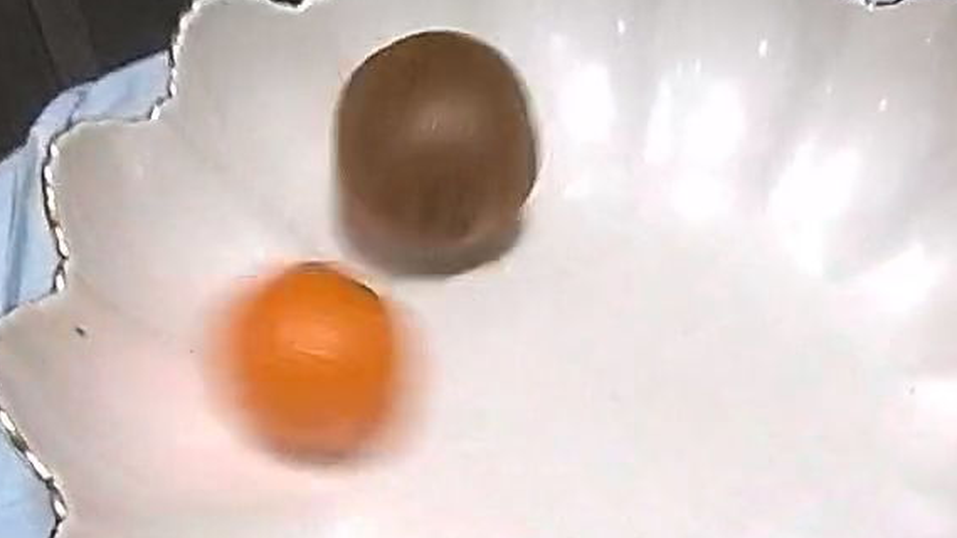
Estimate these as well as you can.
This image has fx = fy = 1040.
Edge to edge, how wide is the orange at x=311, y=338? About 4.1 cm
What's the range from the camera to the white scalloped bowl at x=816, y=308? About 27.4 cm
How far away from the viewer does the orange at x=311, y=338 sit? About 23.3 cm
